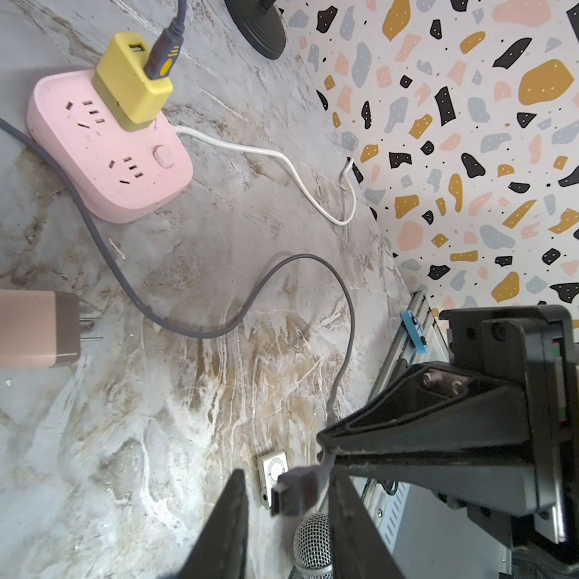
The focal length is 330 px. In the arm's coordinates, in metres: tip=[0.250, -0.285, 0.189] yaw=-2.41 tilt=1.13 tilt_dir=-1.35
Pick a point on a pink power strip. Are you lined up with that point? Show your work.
Pink power strip: pixel (130, 172)
Where the gripper would land if lowered straight down: (274, 484)
Error right in the image: about -0.027 m
Error up in the image: about 0.193 m
Image right, in the arm's axes = (cos(yaw), sin(yaw)) = (cos(-2.41), sin(-2.41)) = (-0.744, -0.668)
Image up, in the arm's axes = (-sin(yaw), cos(yaw)) = (0.668, -0.744)
Move = error right * image right + error up * image up = -0.027 * (-0.744, -0.668) + 0.193 * (0.668, -0.744) = (0.149, -0.126) m
New position = tip + move = (0.250, -0.285) + (0.149, -0.126) = (0.399, -0.411) m
Distance to move = sqrt(0.149^2 + (-0.126)^2) = 0.195 m
Lined up (within 0.02 m)? 0.195 >= 0.02, so no
